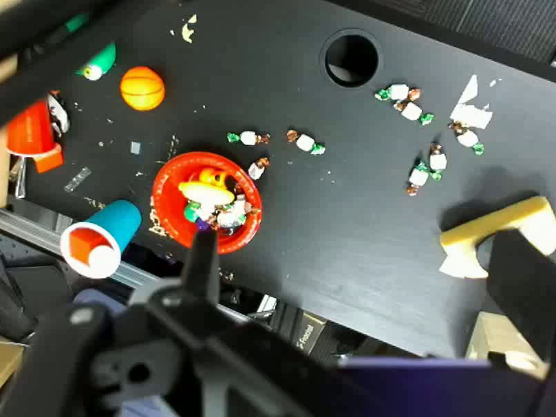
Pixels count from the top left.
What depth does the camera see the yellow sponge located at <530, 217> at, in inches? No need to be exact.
Around 27 inches
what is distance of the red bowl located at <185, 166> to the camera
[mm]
Around 769 millimetres
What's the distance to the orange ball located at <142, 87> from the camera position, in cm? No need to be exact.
Around 73 centimetres
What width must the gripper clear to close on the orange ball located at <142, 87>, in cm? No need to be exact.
Around 6 centimetres
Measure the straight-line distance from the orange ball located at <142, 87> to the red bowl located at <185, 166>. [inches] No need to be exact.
Around 5 inches
